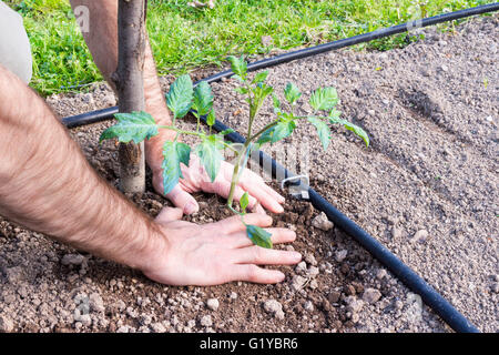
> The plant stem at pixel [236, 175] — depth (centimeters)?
111.8
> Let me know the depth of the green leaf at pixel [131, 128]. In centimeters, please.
97.0
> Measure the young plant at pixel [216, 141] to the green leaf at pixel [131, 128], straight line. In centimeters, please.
10.3
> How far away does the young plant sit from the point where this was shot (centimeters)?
98.9
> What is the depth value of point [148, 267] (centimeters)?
107.3
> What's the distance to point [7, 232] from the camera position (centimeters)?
116.5
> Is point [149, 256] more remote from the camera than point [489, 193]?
No.
